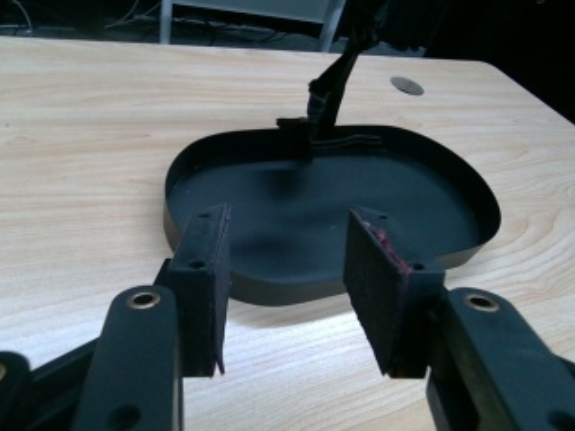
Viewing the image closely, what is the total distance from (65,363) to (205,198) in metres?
0.253

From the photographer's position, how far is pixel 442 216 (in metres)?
0.377

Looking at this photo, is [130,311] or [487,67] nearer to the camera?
[130,311]

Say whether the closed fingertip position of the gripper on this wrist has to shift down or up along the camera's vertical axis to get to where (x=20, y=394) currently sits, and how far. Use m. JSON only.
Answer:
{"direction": "down", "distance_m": 0.017}

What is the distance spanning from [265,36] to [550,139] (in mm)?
1792

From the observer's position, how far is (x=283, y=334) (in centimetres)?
25.1

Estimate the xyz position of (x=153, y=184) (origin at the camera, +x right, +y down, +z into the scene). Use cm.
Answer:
(-10.8, -2.5, 30.6)

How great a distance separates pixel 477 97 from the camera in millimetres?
597

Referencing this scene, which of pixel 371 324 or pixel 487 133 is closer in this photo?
pixel 371 324

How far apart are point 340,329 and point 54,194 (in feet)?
0.739

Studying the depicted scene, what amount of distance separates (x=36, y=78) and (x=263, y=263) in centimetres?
28.8

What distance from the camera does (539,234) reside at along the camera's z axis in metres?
0.403

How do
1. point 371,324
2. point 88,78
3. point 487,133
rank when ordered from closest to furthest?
point 371,324
point 88,78
point 487,133

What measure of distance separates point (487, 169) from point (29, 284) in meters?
0.461

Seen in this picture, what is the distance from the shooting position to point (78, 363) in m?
0.060

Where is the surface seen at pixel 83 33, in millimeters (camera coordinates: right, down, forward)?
(-779, -697, 1416)

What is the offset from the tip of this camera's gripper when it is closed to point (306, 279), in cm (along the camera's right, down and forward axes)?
(1.4, 3.8, 16.8)

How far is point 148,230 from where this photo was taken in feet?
0.901

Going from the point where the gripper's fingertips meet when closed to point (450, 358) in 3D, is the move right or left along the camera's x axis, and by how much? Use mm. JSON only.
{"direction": "right", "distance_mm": 29}

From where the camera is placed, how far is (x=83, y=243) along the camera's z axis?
25.2 cm

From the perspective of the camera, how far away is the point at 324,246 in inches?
12.11

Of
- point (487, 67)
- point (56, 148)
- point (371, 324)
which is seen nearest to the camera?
point (371, 324)

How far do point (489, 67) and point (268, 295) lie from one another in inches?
25.71

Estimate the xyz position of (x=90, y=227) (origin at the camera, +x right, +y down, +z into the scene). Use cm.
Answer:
(-13.8, 0.8, 26.2)

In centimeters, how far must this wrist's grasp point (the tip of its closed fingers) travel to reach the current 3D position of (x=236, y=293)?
14.8

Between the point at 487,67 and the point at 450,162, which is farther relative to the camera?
the point at 487,67

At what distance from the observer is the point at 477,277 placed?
337mm
